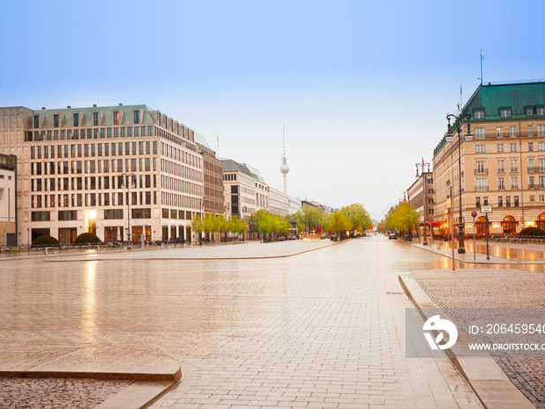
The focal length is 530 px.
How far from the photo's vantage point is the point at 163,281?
21.2 metres

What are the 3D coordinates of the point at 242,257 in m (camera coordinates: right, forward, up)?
(-2.24, 40.10, -3.99)

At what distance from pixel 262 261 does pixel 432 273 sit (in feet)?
50.5

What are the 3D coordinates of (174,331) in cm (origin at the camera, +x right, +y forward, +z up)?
(-185, 1007, -239)

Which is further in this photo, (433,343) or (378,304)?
(378,304)

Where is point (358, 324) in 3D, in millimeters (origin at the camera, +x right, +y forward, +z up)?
(1717, 10698, -2395)

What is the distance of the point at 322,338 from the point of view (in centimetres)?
928

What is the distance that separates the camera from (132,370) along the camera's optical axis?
6.67m

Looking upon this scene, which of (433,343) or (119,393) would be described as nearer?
(119,393)

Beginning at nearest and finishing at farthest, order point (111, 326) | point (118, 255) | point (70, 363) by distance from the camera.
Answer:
point (70, 363) → point (111, 326) → point (118, 255)

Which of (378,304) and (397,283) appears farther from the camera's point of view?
(397,283)

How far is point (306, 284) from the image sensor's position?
62.3ft

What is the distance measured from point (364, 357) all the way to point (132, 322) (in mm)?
5403

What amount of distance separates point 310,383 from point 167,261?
31818mm

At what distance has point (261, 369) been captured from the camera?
7.14m

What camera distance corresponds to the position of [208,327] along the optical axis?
1039cm

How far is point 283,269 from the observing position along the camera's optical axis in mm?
27632

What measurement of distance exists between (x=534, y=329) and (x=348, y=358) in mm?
3696

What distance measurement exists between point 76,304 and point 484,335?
34.3 feet

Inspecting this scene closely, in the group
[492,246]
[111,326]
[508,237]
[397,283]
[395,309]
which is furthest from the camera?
[508,237]

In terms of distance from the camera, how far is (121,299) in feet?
50.3

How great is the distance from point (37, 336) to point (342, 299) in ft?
26.1

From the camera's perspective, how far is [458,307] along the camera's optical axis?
12108 mm
